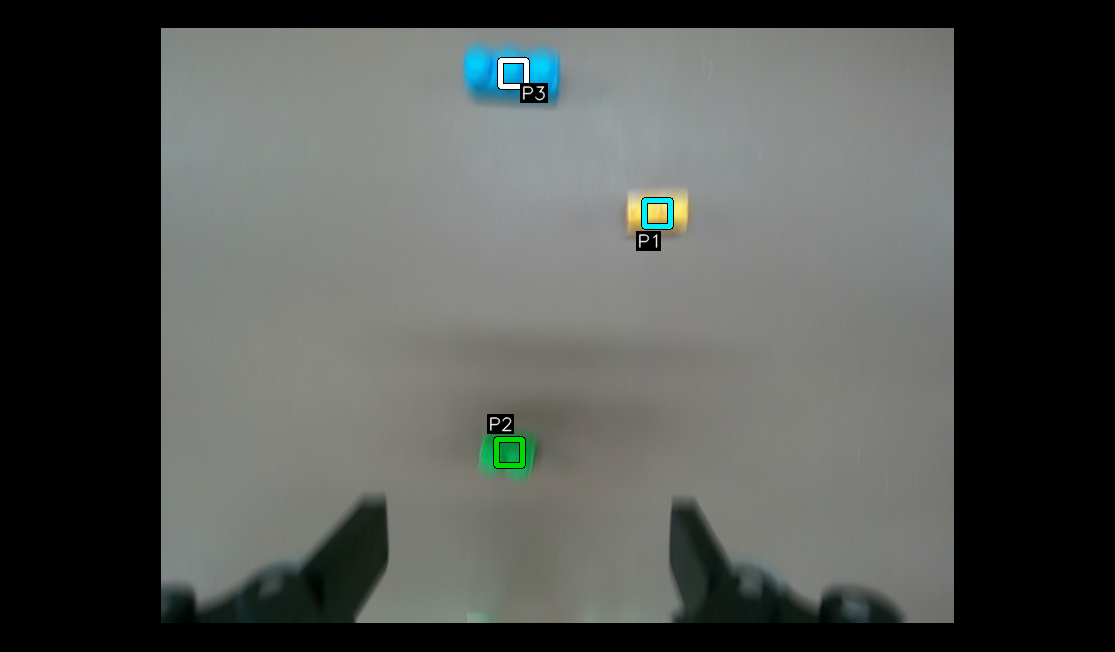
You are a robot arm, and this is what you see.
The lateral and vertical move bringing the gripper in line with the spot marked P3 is 3.7 centimeters to the left and 28.7 centimeters up.
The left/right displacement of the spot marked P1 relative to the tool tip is 10.8 centimeters to the right.
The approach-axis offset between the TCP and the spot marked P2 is 38.6 centimeters.
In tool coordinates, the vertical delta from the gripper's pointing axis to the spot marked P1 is 15.3 centimeters up.
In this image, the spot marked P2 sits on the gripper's left.
